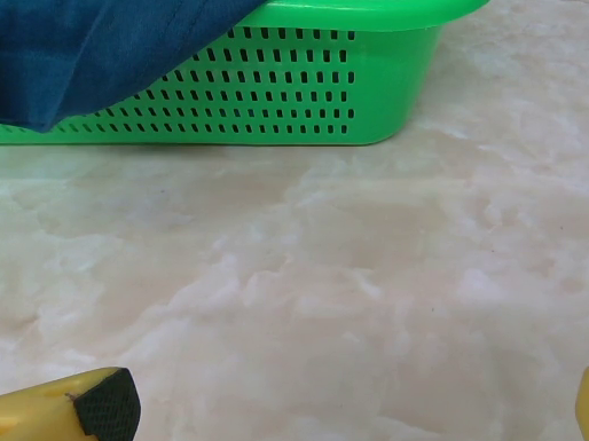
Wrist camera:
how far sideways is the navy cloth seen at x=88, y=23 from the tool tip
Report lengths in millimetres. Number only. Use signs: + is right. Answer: -94
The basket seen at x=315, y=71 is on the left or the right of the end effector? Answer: left
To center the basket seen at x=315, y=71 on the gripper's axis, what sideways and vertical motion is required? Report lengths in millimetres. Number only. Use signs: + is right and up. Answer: [-18, 44]
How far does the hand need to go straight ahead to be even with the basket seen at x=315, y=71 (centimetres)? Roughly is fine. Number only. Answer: 15
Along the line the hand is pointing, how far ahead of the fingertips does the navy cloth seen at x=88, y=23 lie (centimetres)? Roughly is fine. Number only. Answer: 10
